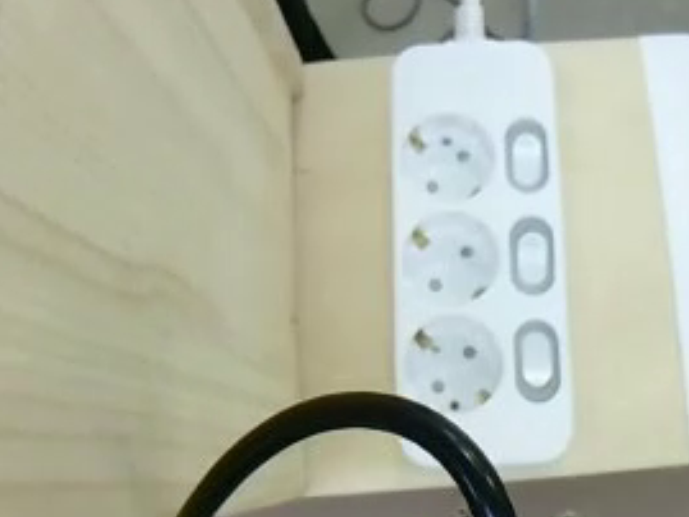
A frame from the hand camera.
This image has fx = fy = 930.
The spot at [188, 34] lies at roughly 10 inches from the camera.
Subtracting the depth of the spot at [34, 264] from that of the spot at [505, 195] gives 8 inches.
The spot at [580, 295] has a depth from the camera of 16 inches.
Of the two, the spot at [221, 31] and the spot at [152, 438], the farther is the spot at [221, 31].
